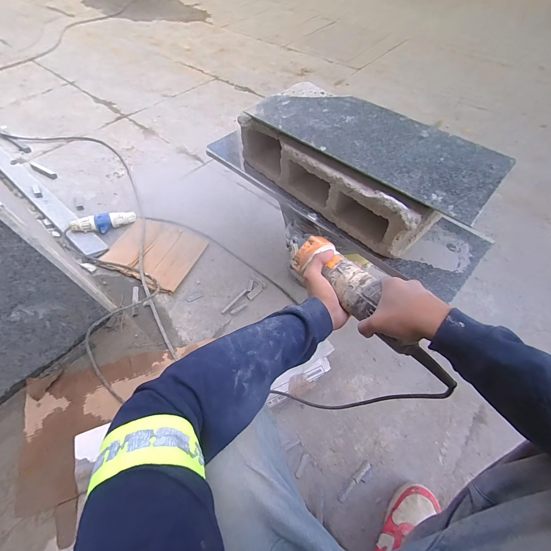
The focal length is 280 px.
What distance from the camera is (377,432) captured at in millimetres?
618

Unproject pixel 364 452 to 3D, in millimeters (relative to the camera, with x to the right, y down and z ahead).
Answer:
(193, 386, 610)

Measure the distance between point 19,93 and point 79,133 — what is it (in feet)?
2.001

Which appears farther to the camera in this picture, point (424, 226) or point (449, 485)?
point (449, 485)

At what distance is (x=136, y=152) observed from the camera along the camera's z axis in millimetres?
1236

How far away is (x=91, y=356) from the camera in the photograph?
27.70 inches

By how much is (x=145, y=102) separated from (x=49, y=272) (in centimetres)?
132.4

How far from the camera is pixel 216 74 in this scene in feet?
5.544

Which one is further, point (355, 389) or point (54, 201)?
point (54, 201)

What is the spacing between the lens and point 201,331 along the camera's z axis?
76.2cm

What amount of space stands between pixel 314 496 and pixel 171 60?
2.343 m

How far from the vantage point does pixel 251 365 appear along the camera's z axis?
0.306 meters

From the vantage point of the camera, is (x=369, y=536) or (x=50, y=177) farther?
(x=50, y=177)

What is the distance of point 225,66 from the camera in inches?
68.82

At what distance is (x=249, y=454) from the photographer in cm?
31.0

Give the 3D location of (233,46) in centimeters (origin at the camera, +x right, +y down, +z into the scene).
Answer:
(-28.5, -155.2, 190.4)

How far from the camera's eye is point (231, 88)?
5.183 feet

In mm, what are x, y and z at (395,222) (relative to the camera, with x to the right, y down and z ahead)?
(175, -77, 409)

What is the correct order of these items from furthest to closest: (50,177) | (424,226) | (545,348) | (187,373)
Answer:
(50,177), (545,348), (424,226), (187,373)

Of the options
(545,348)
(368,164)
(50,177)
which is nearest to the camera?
(368,164)

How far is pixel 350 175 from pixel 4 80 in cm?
232.0

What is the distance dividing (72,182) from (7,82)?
3.869 feet

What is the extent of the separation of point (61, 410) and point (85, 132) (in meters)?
1.294
